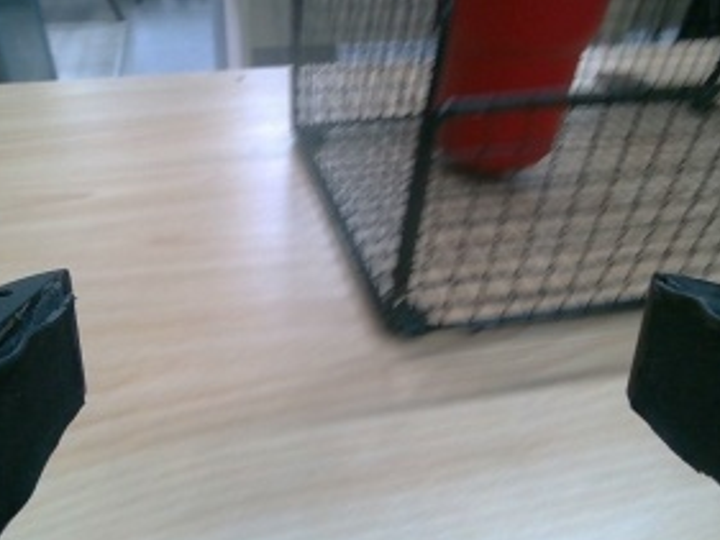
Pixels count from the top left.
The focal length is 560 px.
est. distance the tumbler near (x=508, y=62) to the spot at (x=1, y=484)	27.9 cm
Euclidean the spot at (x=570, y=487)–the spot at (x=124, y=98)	39.4 cm
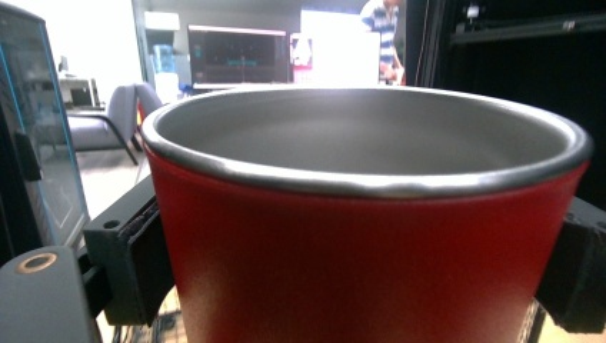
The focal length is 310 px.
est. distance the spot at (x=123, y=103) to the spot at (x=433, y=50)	266.3 cm
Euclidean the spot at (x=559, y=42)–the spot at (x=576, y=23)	22.1 cm
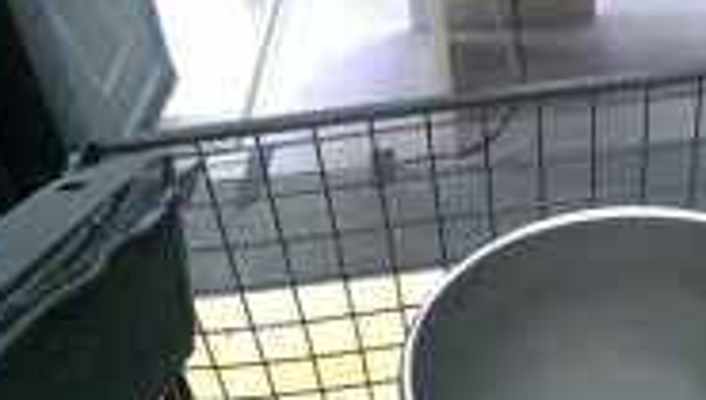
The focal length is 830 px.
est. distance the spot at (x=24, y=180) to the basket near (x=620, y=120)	99.8 cm
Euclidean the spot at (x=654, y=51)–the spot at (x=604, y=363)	194.2 cm
